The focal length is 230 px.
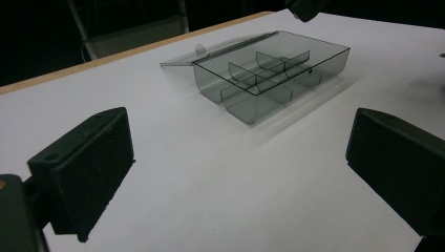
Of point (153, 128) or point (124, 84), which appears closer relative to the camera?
point (153, 128)

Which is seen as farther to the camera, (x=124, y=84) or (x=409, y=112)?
(x=124, y=84)

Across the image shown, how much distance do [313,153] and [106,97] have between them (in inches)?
12.00

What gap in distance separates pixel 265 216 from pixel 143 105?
0.228 meters

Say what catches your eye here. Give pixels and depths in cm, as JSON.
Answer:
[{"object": "box", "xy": [262, 108], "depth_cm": 25.9}]

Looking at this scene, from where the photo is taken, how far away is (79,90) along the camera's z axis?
14.64 inches

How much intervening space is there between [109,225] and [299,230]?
15.0 cm

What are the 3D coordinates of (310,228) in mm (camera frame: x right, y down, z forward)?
(66, 77, 170)

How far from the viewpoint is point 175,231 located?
175 millimetres

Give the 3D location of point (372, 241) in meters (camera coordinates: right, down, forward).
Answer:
(0.106, 0.081, 0.159)

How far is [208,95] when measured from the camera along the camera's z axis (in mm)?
320

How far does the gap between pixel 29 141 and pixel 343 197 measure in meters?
0.351

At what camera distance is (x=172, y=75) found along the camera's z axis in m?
0.396

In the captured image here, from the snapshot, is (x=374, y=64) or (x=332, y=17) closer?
(x=374, y=64)

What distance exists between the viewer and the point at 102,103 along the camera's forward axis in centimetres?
33.6

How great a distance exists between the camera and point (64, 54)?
161.0cm

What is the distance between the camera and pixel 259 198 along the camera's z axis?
193mm

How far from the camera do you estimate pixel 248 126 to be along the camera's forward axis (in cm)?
27.0
